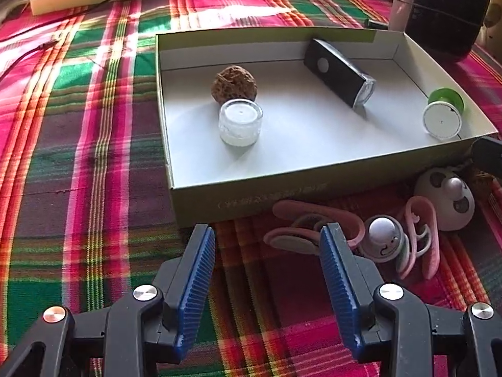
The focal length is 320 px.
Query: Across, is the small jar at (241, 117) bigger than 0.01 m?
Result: Yes
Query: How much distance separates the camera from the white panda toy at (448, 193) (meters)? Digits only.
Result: 0.170
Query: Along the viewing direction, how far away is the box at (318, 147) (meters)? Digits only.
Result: 0.208
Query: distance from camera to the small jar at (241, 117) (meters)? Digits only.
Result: 0.192
